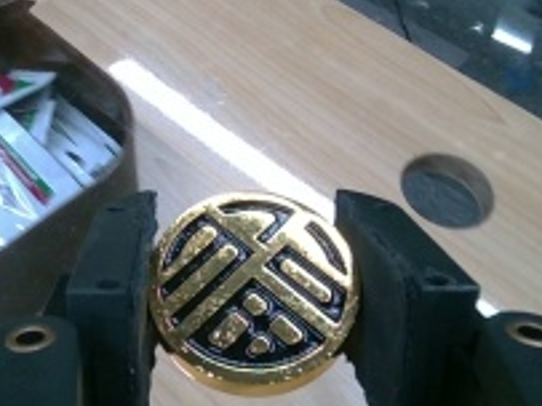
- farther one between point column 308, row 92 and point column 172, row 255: point column 308, row 92
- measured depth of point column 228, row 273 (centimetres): 9
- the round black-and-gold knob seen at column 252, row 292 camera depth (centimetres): 9
